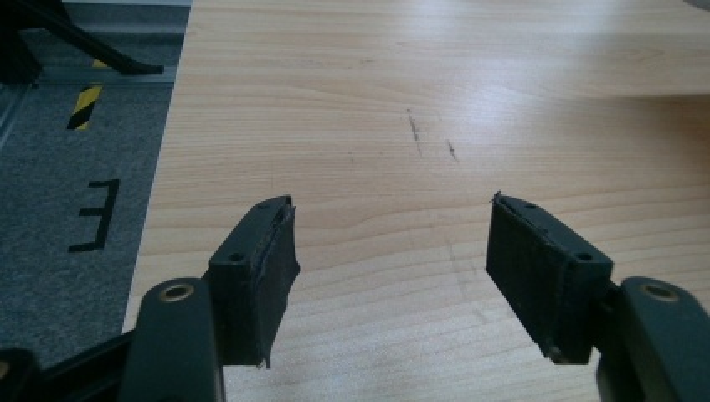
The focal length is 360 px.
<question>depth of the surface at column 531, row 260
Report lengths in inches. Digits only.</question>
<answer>3.3</answer>
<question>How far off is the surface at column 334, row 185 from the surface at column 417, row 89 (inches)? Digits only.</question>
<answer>4.3</answer>
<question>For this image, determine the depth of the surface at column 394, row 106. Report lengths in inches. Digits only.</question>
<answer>9.6</answer>
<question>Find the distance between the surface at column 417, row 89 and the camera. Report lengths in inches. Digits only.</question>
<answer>10.2</answer>
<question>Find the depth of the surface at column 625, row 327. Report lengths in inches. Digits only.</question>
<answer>2.5</answer>
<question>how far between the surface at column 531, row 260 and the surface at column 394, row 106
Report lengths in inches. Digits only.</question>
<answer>7.1</answer>
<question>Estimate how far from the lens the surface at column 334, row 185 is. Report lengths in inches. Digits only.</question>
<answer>7.8</answer>
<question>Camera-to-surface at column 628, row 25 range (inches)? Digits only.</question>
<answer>14.2</answer>
